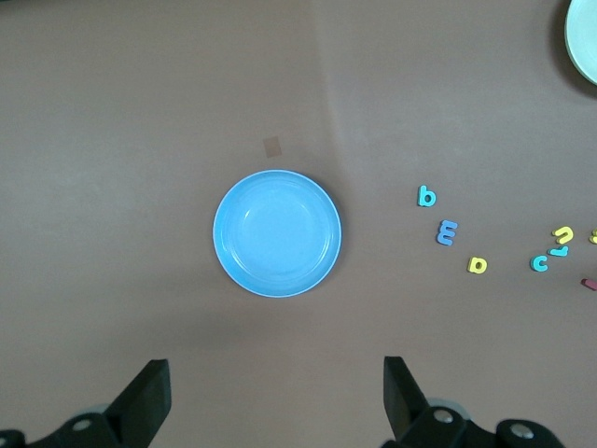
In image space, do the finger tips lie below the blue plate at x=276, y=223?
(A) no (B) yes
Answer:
(B) yes
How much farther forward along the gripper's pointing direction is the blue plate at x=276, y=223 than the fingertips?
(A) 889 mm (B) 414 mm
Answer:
(B) 414 mm
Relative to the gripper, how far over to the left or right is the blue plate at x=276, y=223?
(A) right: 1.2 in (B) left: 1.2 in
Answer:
(B) left: 1.2 in
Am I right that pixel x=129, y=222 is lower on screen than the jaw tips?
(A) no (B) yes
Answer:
(A) no
